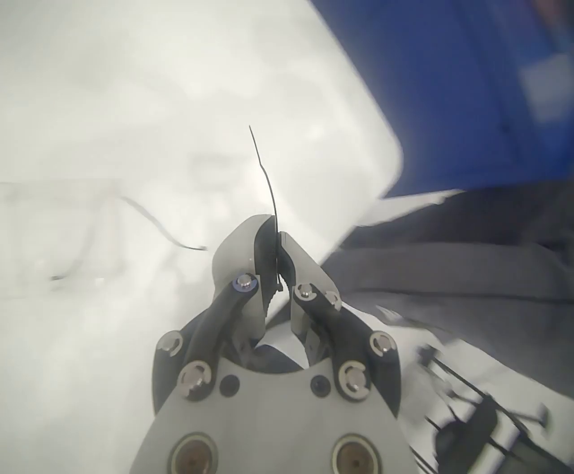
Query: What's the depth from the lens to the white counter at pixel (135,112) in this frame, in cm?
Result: roughly 21.5 cm
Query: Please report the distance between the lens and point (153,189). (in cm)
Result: roughly 22.2 cm
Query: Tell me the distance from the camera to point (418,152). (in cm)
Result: roughly 33.8 cm
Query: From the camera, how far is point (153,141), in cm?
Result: roughly 22.1 cm
